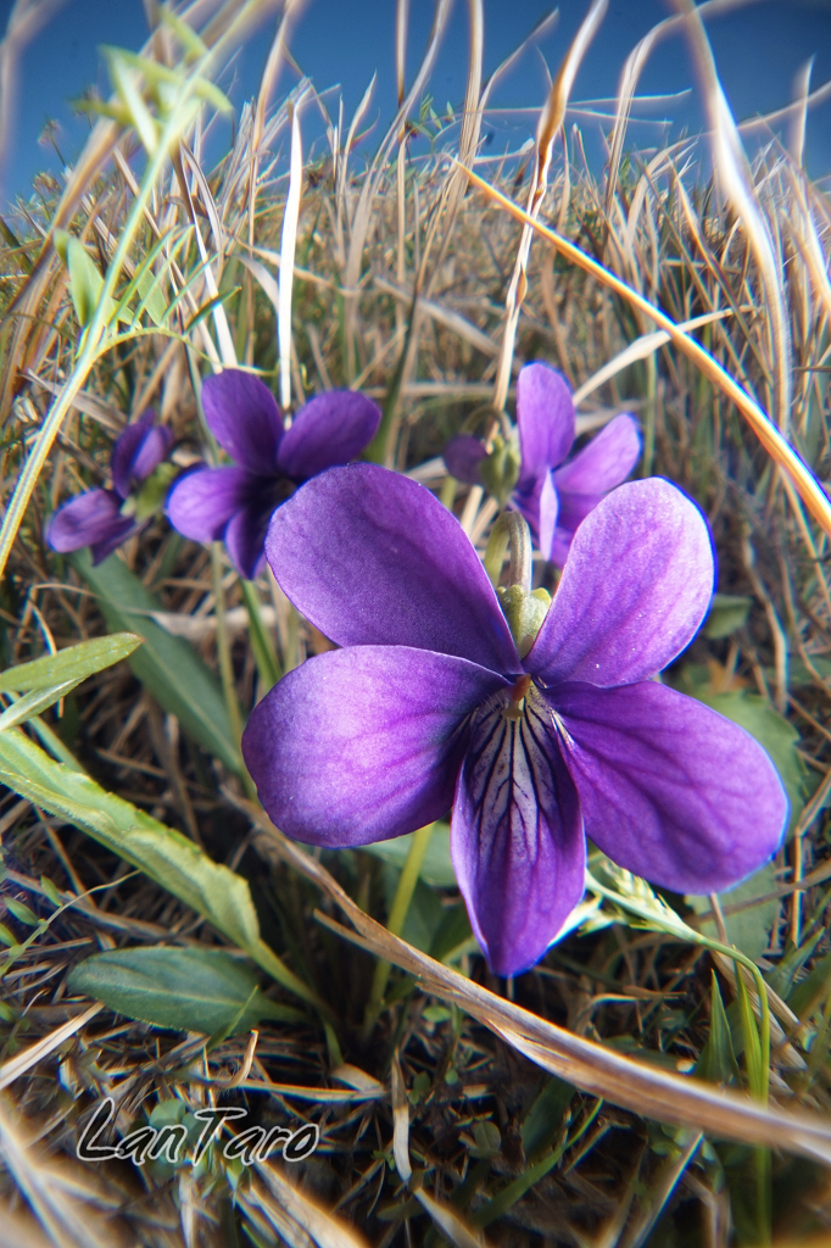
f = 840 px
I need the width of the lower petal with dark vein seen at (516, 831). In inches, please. 0.2 in
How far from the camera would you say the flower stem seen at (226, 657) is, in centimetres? 5.9 cm
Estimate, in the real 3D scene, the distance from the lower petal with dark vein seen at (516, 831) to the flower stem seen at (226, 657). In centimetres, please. 3.1 cm
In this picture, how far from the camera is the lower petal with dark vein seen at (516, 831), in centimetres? 3.5 cm
